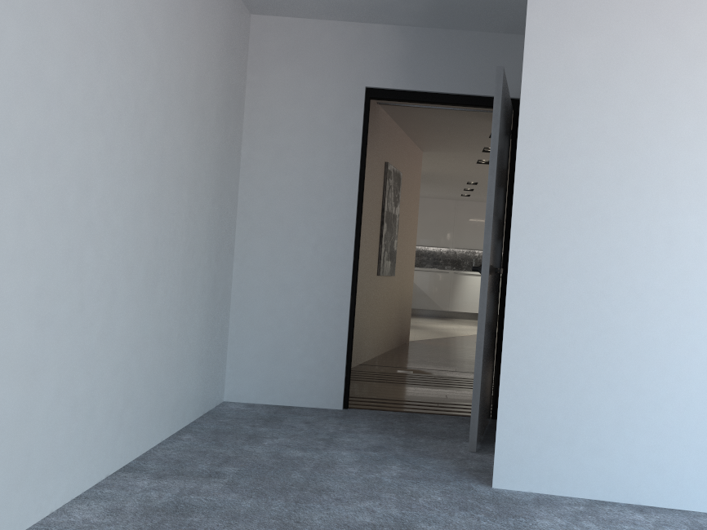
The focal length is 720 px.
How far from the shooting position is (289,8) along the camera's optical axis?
455 cm

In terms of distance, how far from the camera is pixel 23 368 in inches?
93.0

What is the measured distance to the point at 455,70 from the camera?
181 inches

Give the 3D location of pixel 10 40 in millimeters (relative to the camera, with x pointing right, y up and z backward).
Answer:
(-971, 641, -2178)

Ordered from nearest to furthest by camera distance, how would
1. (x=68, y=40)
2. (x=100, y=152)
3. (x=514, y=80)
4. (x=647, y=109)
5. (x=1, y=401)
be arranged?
(x=1, y=401) < (x=68, y=40) < (x=100, y=152) < (x=647, y=109) < (x=514, y=80)

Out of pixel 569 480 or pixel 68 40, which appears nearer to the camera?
pixel 68 40

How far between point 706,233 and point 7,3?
2.63 meters

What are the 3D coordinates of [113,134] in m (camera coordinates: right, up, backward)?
(-0.91, 0.50, -2.88)

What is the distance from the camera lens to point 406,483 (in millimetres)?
3104

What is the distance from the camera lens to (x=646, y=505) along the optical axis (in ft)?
9.61

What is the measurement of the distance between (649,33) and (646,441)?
1.74 metres

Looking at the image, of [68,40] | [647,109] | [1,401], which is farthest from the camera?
[647,109]

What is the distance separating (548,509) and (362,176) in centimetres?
253

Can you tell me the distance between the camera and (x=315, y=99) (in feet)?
15.4

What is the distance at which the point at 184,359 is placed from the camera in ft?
12.8

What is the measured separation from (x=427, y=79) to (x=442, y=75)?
0.10 meters

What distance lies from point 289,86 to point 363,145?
0.60m

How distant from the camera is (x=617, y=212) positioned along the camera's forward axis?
9.80 ft

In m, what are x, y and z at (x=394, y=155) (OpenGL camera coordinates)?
(0.45, 1.18, -7.77)

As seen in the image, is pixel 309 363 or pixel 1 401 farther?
pixel 309 363

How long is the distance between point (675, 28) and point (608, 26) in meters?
0.28

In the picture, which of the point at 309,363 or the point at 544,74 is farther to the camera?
the point at 309,363

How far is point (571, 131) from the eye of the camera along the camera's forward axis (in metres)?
3.04
